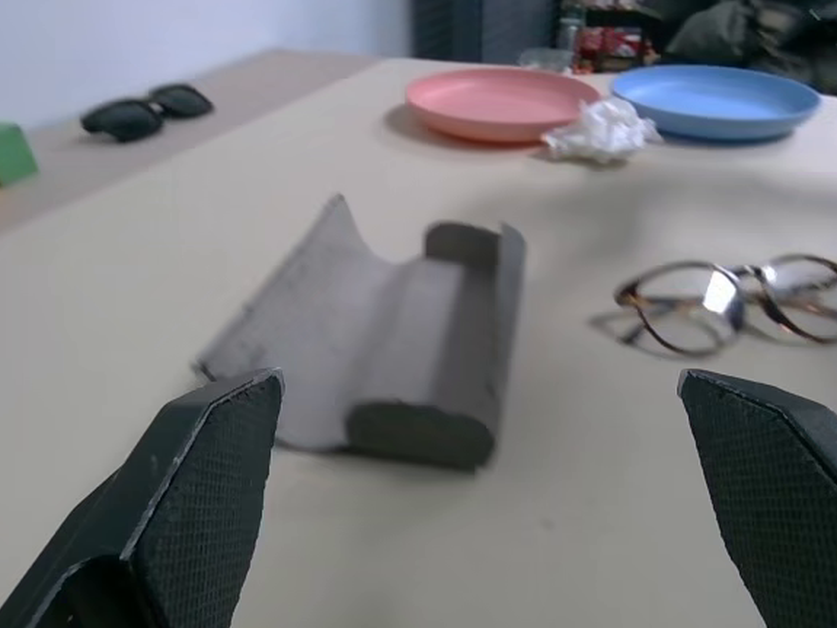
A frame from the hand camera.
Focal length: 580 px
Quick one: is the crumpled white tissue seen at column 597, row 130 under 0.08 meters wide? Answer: Yes
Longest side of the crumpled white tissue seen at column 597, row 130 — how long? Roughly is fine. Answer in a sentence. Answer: The actual length of the crumpled white tissue seen at column 597, row 130 is close to 0.08 meters.
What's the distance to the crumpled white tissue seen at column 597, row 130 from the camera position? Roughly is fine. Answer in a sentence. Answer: Along the camera's viewing axis, the crumpled white tissue seen at column 597, row 130 is 0.47 meters out.
